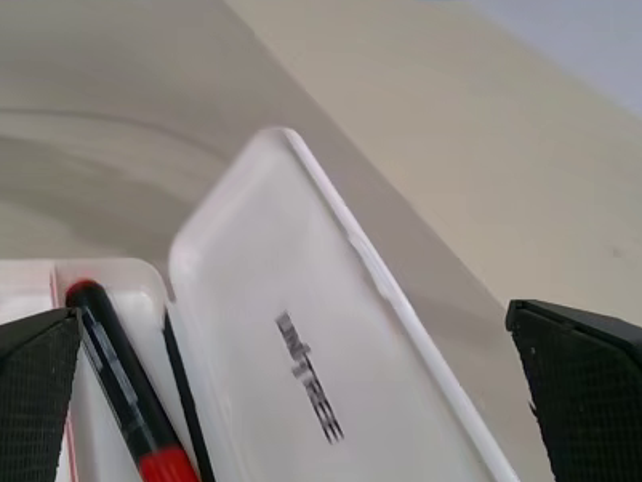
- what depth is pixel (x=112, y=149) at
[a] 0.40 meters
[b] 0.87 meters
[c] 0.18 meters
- a
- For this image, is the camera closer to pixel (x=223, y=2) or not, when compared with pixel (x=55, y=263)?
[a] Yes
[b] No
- b
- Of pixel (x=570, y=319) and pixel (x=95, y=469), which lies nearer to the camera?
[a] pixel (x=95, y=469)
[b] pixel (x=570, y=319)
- b
